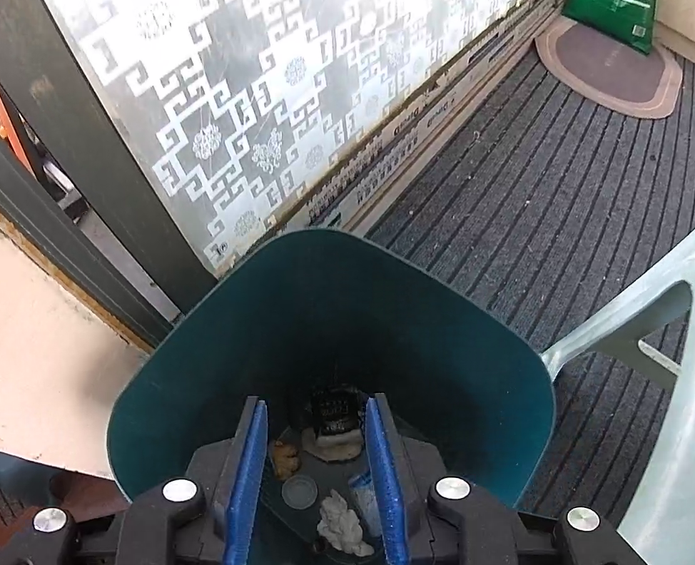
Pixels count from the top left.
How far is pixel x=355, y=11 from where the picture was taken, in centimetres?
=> 38.0 cm
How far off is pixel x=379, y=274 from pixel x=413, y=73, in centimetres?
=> 38.5 cm
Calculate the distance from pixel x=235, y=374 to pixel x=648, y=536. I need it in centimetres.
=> 30.8 cm
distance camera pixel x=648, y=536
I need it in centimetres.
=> 10.2 cm
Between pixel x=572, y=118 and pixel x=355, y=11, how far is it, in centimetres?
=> 57.0 cm
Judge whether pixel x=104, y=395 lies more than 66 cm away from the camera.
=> no
